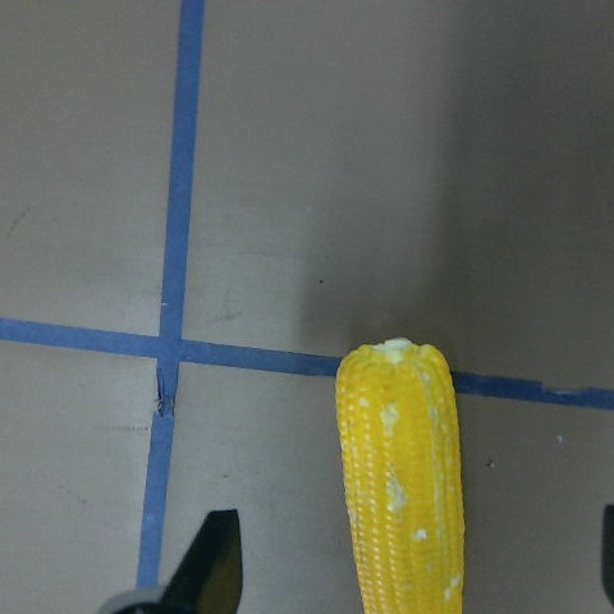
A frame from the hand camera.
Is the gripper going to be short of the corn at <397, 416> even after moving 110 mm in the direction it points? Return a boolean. False
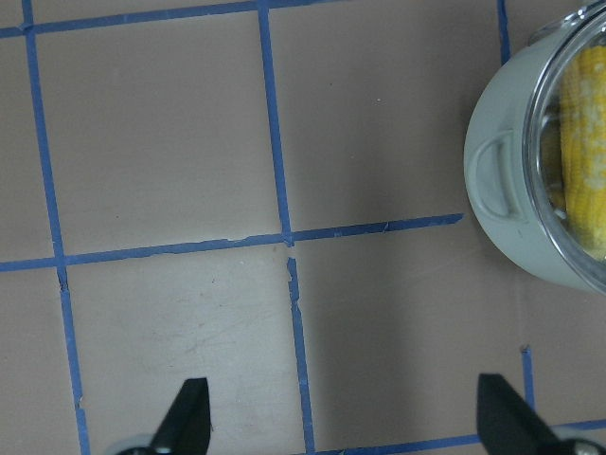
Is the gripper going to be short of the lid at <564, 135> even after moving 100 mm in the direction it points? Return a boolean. True
